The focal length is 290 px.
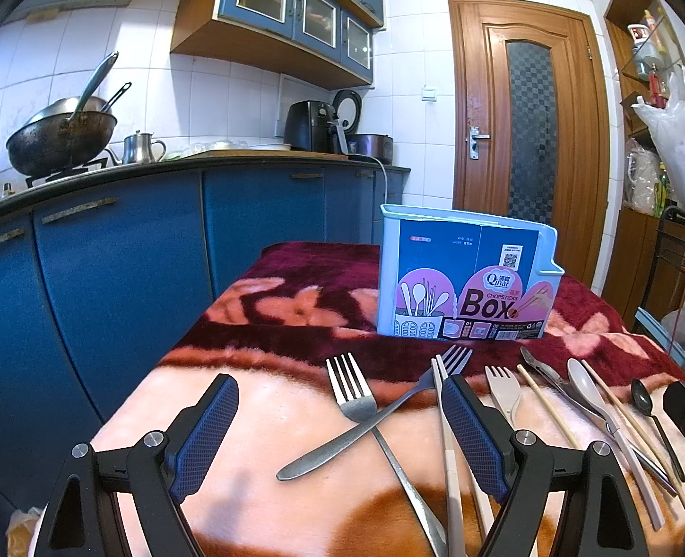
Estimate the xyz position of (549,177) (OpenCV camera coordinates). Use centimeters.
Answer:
(104.3, -53.5, 114.8)

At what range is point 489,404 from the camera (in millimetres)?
170

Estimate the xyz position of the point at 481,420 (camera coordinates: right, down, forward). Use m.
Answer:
(0.043, 0.043, 0.075)

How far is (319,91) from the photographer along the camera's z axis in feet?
4.966

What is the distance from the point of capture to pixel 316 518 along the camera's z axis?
103 mm

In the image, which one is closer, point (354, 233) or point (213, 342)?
point (213, 342)

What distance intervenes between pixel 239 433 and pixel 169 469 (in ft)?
0.351

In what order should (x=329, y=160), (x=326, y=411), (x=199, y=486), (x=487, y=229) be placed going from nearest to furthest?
(x=199, y=486) < (x=326, y=411) < (x=487, y=229) < (x=329, y=160)

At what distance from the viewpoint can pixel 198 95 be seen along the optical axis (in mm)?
921

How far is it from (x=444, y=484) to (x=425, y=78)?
176.6 centimetres

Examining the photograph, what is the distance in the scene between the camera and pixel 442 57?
1.216 metres

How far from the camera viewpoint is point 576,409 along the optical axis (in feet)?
0.494

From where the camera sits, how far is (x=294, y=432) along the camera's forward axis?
0.155m

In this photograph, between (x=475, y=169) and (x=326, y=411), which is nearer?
(x=326, y=411)

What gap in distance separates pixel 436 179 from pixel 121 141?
149.2 cm

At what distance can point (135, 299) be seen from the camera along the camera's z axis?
47.8cm

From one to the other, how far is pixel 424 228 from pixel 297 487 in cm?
19.6
